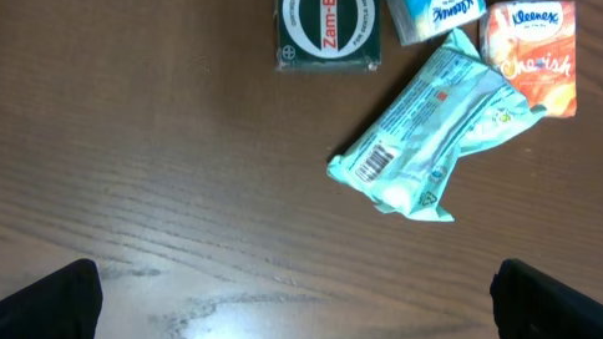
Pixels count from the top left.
The gap between the jaw tips and the barcode is about 16.0 cm.
Relative to the end effector, the green packet seen at (459, 112) falls on the right.
